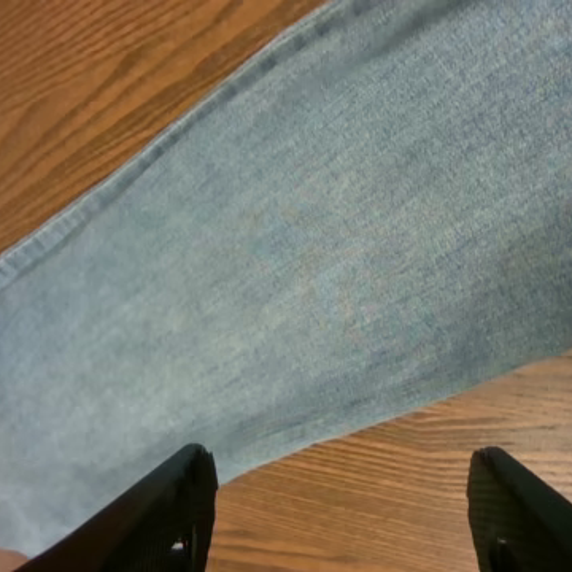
fingertip-to-denim at (477, 180) distance	12.9 centimeters
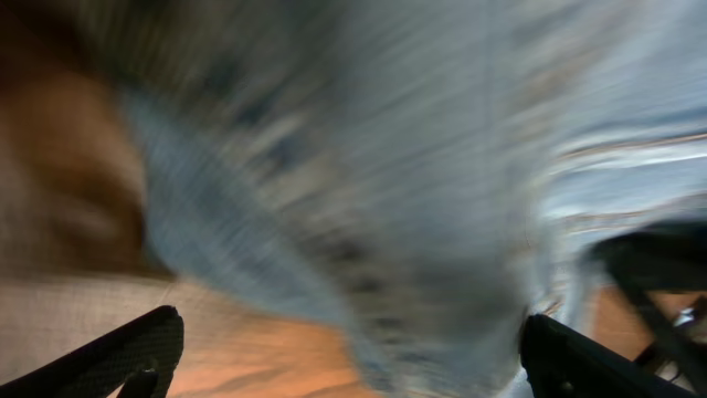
fingertip-to-denim at (403, 147) distance	5.3 centimeters
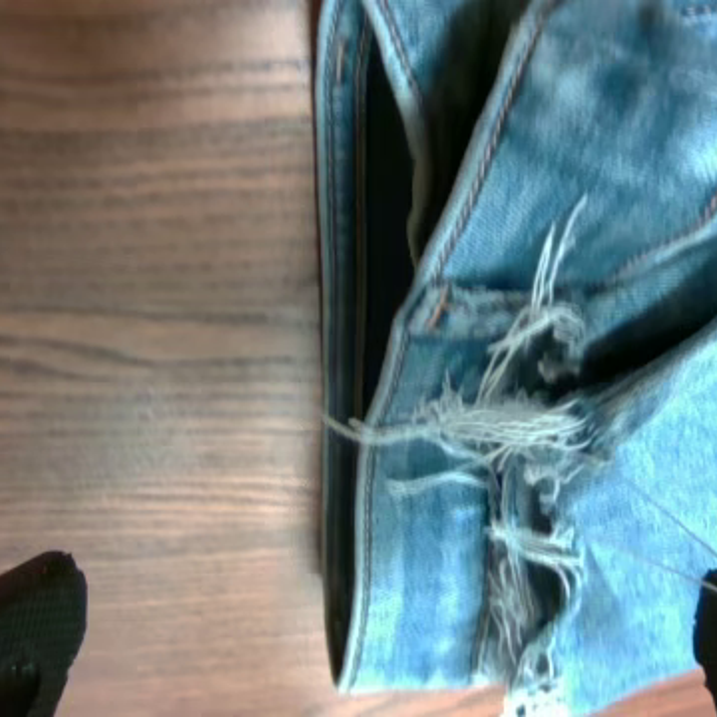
fingertip-to-denim at (598, 417) distance	6.4 centimeters
